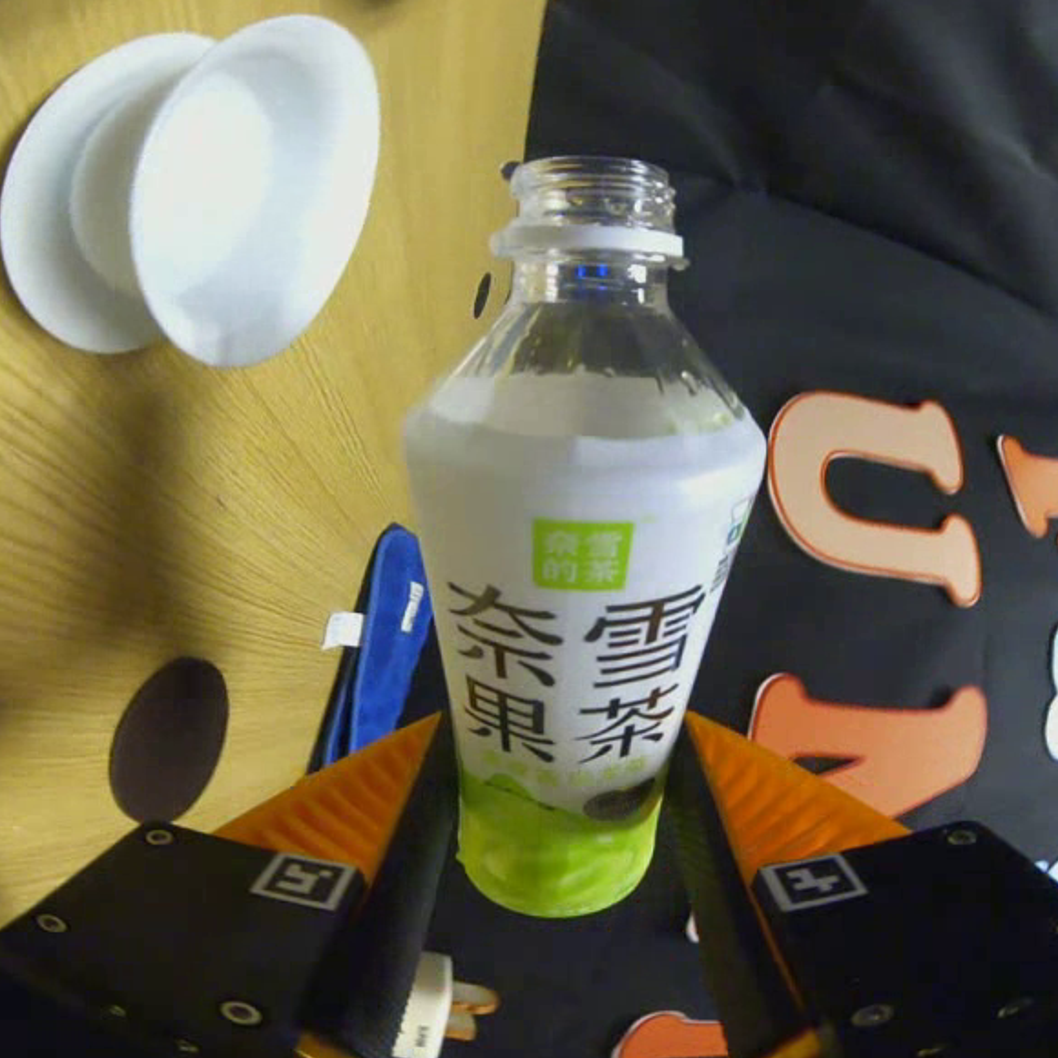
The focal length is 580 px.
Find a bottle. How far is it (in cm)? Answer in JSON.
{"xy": [580, 435], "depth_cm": 7.0}
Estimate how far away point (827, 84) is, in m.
0.558
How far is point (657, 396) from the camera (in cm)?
7.4
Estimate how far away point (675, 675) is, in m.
0.090
